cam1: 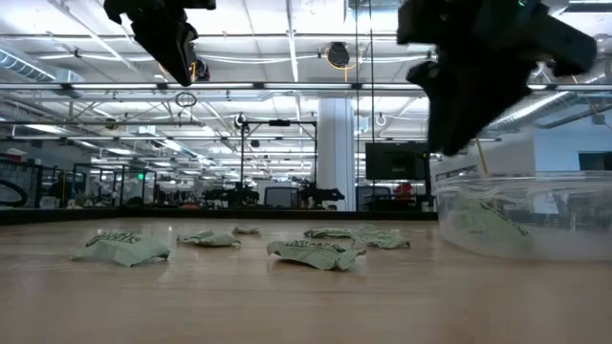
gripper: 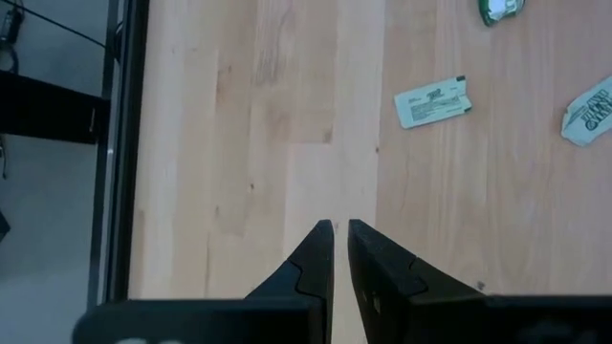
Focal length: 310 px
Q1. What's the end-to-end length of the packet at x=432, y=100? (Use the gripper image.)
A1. That's around 6.2 cm.

